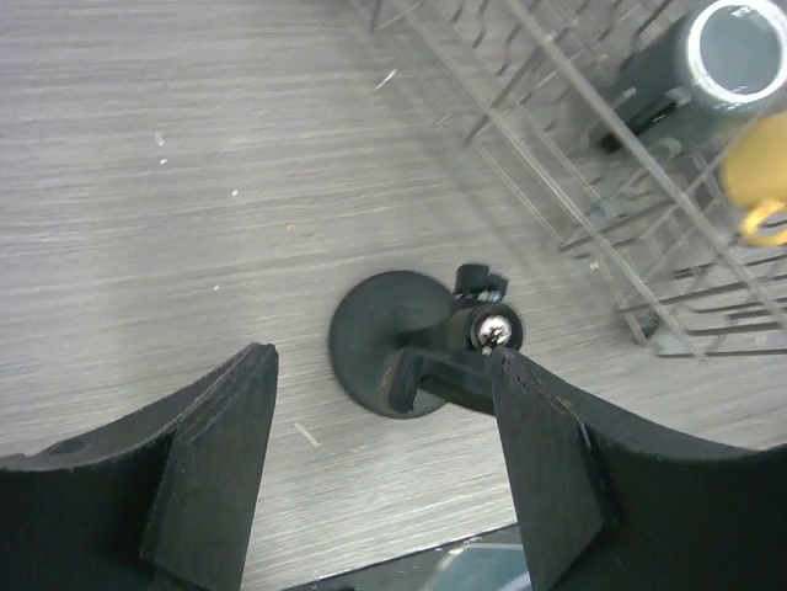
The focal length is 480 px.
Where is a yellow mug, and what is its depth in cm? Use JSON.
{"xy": [755, 163], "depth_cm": 37.8}
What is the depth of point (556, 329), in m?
0.404
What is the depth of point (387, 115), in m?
0.398
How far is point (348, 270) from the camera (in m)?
0.372
